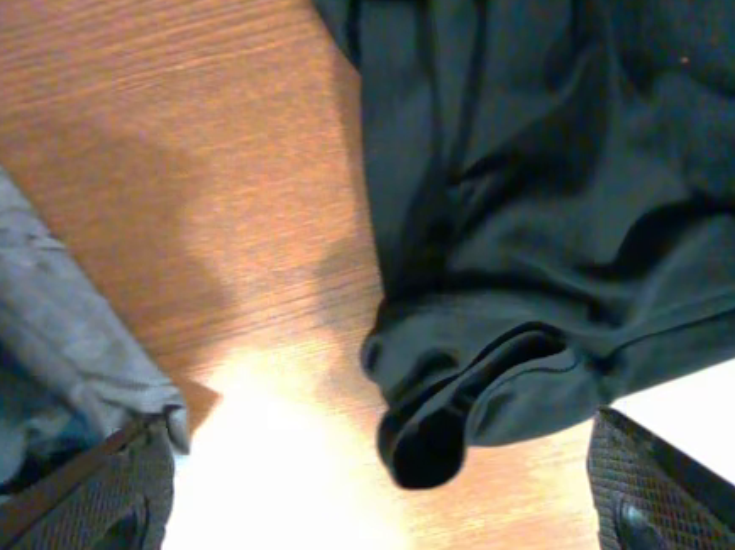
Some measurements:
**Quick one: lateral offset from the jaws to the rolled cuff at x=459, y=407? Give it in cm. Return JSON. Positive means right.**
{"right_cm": 4.5}

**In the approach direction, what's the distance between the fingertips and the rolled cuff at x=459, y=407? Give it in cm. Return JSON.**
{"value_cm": 18.1}

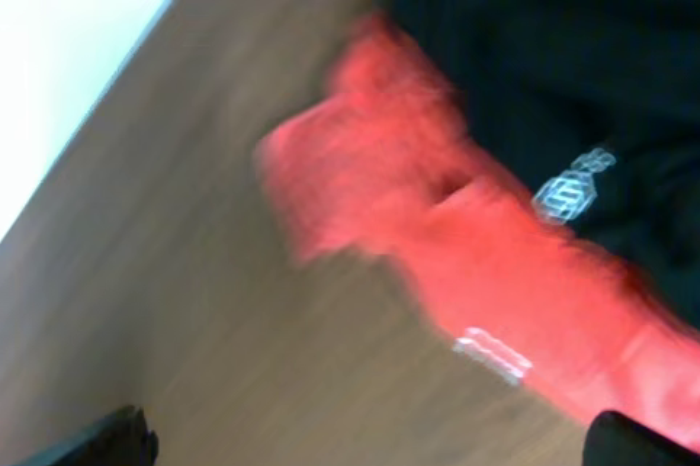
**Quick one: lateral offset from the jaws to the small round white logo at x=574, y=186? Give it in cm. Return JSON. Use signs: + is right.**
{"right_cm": 10.8}

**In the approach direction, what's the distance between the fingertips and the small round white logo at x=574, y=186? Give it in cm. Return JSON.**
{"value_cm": 17.0}

